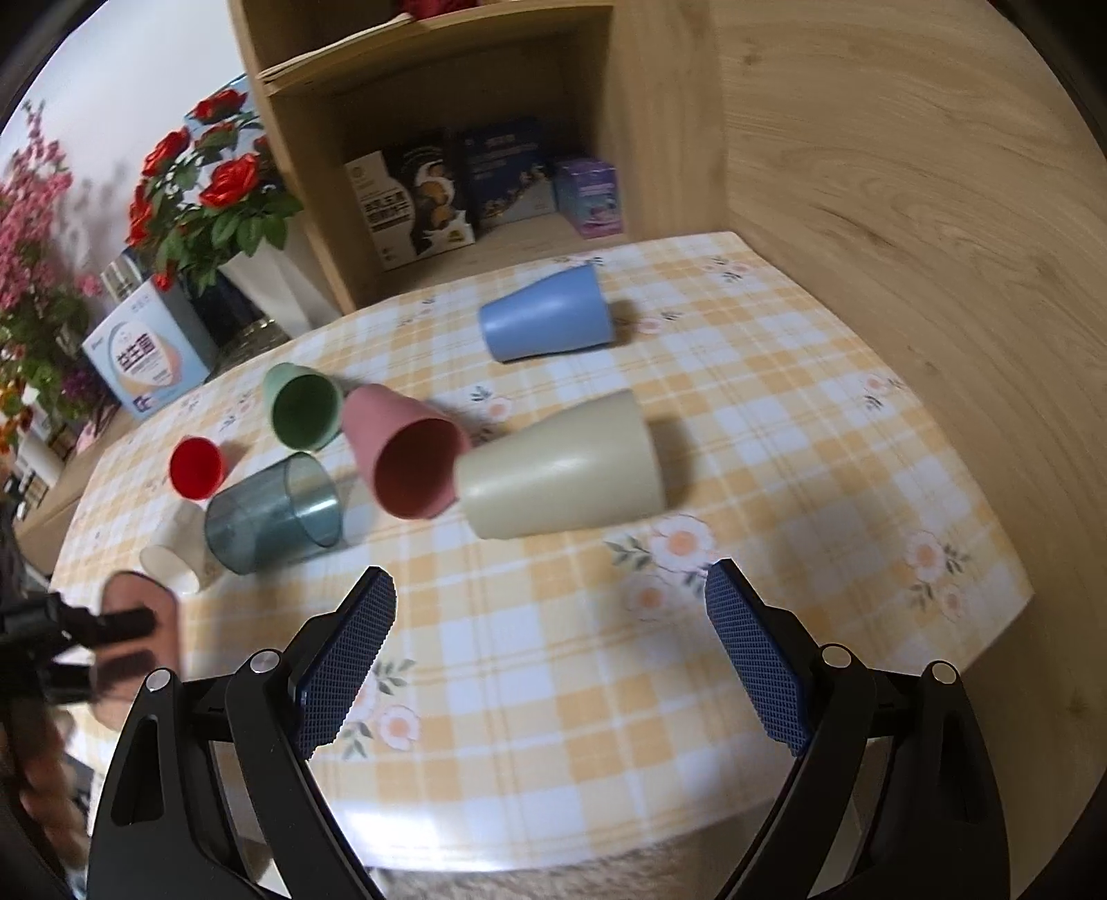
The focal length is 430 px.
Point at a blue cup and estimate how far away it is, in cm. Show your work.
Position in the image: (559, 313)
Endpoints: (484, 338), (604, 301)
Size in pixels = sqrt((604 - 484)^2 + (338 - 301)^2) = 126 px
Real size ≈ 10.2 cm
Distance from the camera = focal length * real size / size in pixels = 430 * 10.2 / 126 = 34.8 cm
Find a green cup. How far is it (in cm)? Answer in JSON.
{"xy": [302, 398], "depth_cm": 35.8}
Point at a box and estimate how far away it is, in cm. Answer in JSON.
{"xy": [409, 198], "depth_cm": 58.4}
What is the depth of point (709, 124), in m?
0.393
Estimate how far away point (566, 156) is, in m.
0.608
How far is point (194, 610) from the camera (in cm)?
25.2
